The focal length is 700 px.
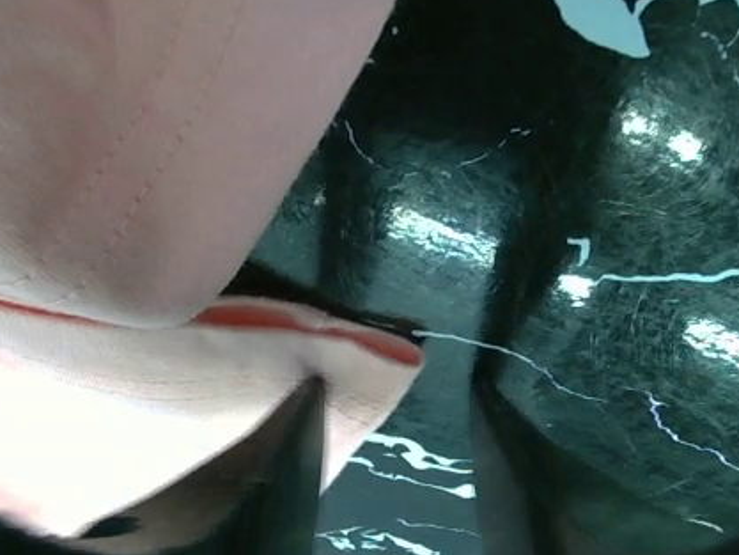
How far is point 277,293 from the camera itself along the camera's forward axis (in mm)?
134

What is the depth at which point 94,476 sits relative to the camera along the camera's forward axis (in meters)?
0.19

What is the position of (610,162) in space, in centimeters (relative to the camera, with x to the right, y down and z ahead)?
(3.6, -1.7, 10.4)

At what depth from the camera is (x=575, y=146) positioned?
0.10 meters

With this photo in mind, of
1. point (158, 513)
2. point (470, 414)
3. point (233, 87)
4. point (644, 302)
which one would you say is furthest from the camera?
point (470, 414)

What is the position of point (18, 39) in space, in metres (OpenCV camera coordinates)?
(-0.047, -0.032, 0.096)

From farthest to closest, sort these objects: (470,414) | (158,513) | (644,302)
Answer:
(470,414)
(644,302)
(158,513)

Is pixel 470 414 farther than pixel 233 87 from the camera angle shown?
Yes

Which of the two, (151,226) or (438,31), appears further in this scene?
(151,226)

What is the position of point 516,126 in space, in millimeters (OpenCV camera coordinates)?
(22, -22, 102)

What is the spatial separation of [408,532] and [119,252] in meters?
0.12

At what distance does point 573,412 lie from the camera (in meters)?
0.15

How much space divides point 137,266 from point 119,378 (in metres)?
0.04

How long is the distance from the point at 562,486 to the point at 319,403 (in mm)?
58

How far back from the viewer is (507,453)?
0.10m

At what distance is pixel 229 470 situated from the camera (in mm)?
96

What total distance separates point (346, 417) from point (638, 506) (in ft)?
0.27

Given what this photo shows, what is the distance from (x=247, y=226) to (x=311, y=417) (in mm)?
36

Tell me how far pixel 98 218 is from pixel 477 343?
7.2cm

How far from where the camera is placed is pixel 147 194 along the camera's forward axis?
11.3 centimetres

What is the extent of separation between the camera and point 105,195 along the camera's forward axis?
112 millimetres

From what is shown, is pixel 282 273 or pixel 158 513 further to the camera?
pixel 282 273

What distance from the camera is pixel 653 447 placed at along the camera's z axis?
152 millimetres
